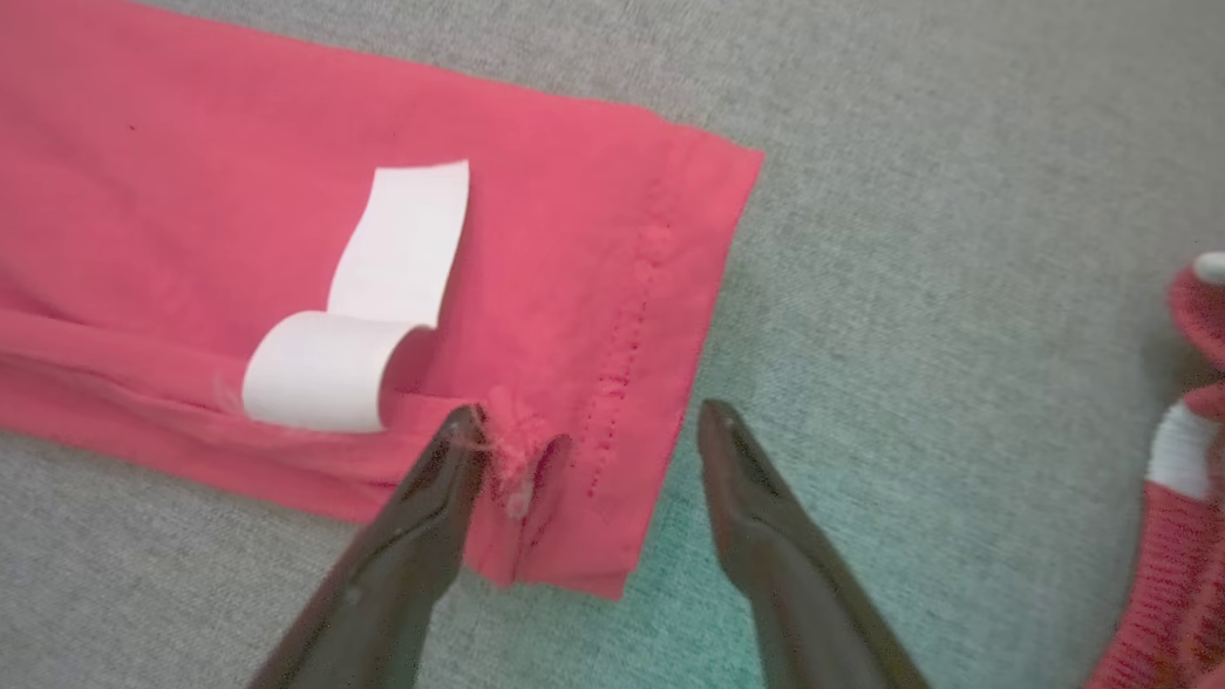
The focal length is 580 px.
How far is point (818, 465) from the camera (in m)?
0.124
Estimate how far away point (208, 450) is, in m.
0.121
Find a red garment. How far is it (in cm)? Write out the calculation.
Location: (109, 154)
Endpoints: (193, 478), (295, 41)
Size in the image = sqrt((295 - 193)^2 + (478 - 41)^2) = 449 px
Actual size ≈ 10.7 cm
Distance = focal length * actual size / size in the image = 580 * 10.7 / 449 = 13.8 cm
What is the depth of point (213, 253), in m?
0.129
